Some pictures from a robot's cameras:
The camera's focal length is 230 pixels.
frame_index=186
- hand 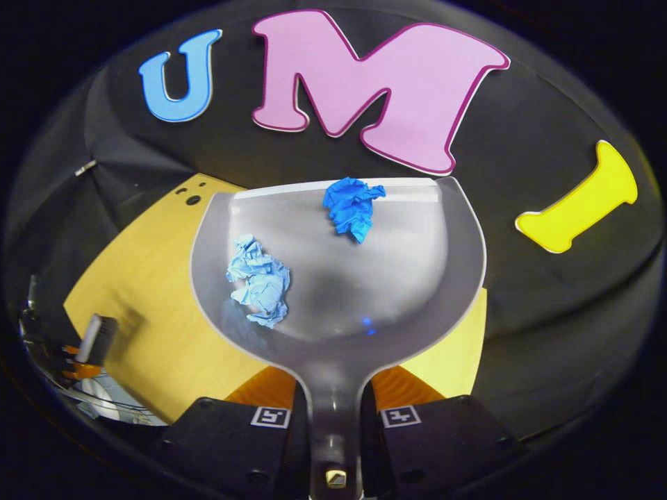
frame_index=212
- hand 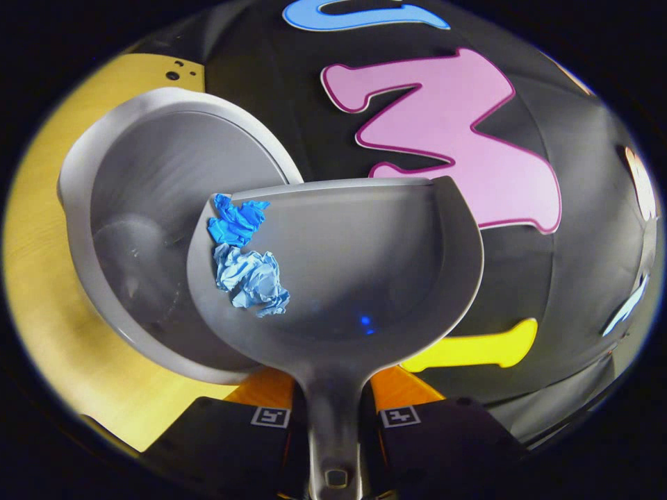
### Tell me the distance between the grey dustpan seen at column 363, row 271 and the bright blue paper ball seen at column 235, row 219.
Roughly 10.9 cm

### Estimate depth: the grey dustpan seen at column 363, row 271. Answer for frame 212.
Roughly 15.6 cm

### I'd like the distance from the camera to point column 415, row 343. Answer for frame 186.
Roughly 10.8 cm

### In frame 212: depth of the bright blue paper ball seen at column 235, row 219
Roughly 16.4 cm

